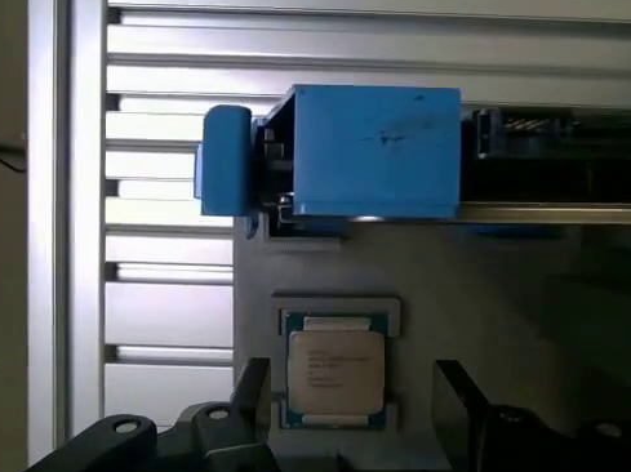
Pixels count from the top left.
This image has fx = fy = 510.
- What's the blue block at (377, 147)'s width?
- roughly 25mm
